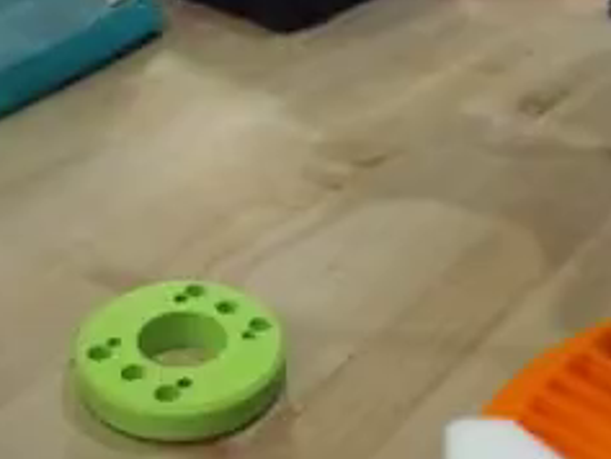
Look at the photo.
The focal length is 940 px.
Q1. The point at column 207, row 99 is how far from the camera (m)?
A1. roughly 0.653 m

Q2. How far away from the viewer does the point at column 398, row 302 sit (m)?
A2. roughly 0.472 m

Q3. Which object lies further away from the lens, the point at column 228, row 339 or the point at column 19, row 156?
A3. the point at column 19, row 156

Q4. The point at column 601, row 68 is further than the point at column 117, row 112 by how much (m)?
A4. roughly 0.109 m

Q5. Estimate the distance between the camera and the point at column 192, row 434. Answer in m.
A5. roughly 0.381 m

